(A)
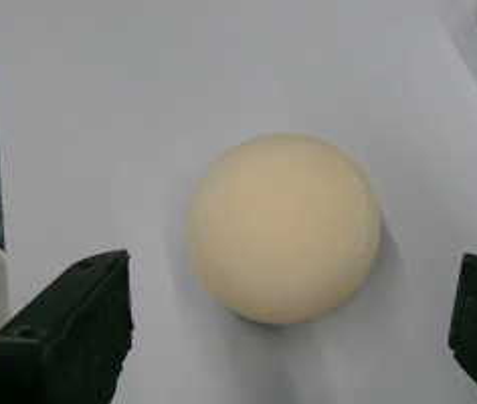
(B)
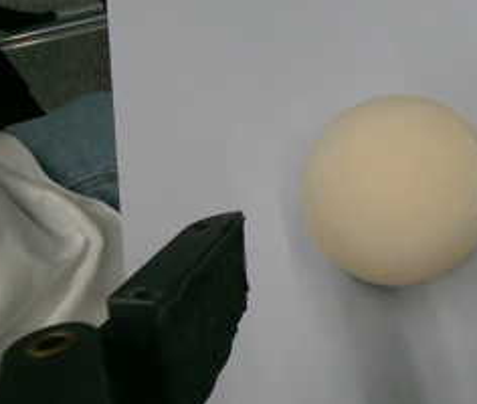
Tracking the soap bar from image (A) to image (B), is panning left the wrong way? Yes
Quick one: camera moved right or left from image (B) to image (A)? Right
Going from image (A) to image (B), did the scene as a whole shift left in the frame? No
